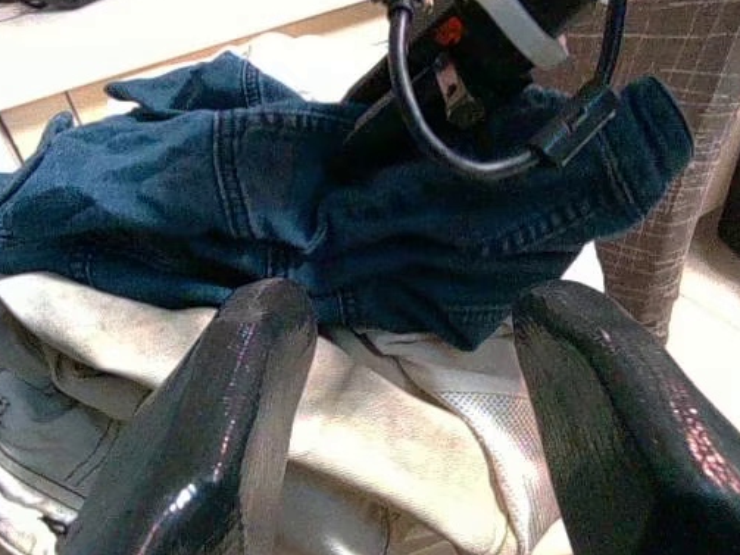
As far as I can tell, pixel (512,280) is 25.0cm from the camera.
The distance separating pixel (209,228) and pixel (430,268) is roughly 9.3cm.
Depth-wise, of pixel (484,458) and pixel (687,16), the nearer is pixel (484,458).
Comparing pixel (528,377) and pixel (209,228), the smaller distance from the camera belongs to pixel (528,377).
Pixel (430,268) is at a depth of 25.3cm.
